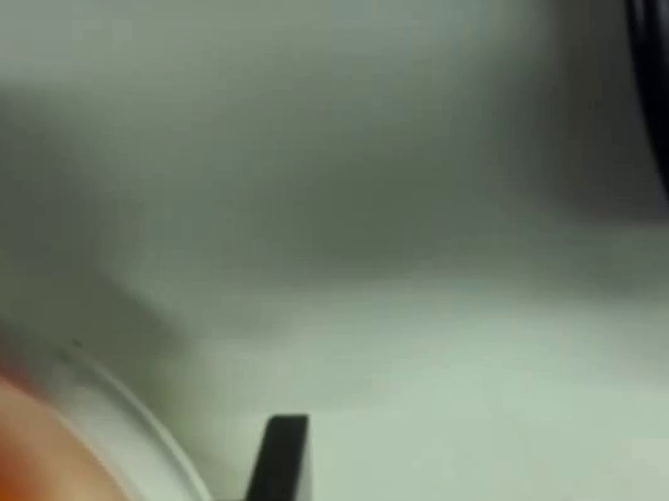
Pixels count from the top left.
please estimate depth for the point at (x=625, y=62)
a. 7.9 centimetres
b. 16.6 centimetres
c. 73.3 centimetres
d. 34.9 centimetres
b
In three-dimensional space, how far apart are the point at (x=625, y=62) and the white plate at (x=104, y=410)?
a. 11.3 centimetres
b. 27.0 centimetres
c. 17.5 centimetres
a
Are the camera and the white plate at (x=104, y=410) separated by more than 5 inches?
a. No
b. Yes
b
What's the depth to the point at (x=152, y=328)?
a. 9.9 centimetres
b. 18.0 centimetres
b
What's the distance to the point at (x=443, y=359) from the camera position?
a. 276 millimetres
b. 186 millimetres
b
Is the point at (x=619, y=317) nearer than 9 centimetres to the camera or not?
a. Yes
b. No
b
